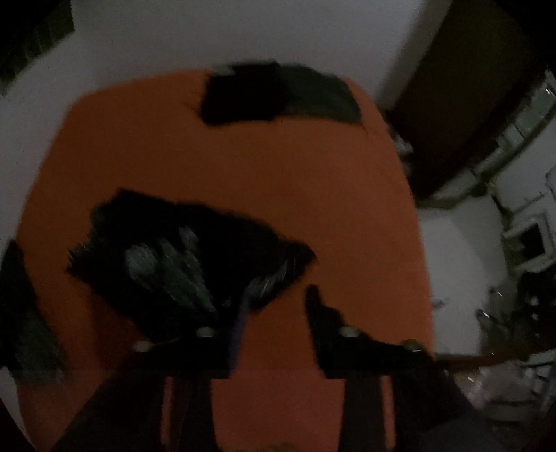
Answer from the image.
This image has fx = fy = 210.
Prompt: how far is it the spot at [168, 127] to the spot at [245, 400]
[a] 145.2 centimeters [b] 72.1 centimeters
Response: [b] 72.1 centimeters

Prompt: Which is at less depth: the spot at [371, 150] or the spot at [364, 101]?
[a] the spot at [371, 150] [b] the spot at [364, 101]
Response: [a] the spot at [371, 150]

Prompt: What distance is the spot at [168, 127] from the camera at?
[a] 82.3 centimeters [b] 203.0 centimeters [c] 129.3 centimeters [d] 52.4 centimeters
Response: [d] 52.4 centimeters

Prompt: Work out how far the spot at [276, 170] is from the spot at [371, 150].
[a] 94.8 centimeters [b] 54.9 centimeters [c] 31.8 centimeters
Response: [c] 31.8 centimeters

Prompt: Could you tell me how far apart the spot at [253, 190] and the spot at [364, 101] really are?
[a] 62.6 centimeters [b] 32.2 centimeters [c] 236.8 centimeters [d] 121.8 centimeters
Response: [a] 62.6 centimeters

Prompt: Who is nearer to the camera, the spot at [245, 400] or the spot at [334, 226]?
[a] the spot at [245, 400] [b] the spot at [334, 226]
Response: [a] the spot at [245, 400]

Prompt: what depth is the spot at [253, 190] at
[a] 47.2 centimeters [b] 27.2 centimeters
Response: [a] 47.2 centimeters

